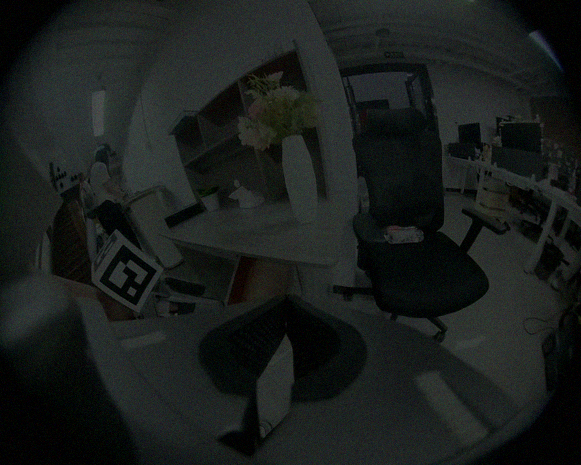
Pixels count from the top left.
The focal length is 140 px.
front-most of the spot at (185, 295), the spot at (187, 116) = spot at (185, 295)
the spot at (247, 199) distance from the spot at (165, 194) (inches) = 57.3
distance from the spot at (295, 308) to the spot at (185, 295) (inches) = 6.9
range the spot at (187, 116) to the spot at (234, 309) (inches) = 35.3
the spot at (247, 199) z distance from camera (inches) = 24.0
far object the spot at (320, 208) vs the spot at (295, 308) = spot at (320, 208)
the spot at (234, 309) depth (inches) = 3.1
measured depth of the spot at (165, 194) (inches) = 50.2
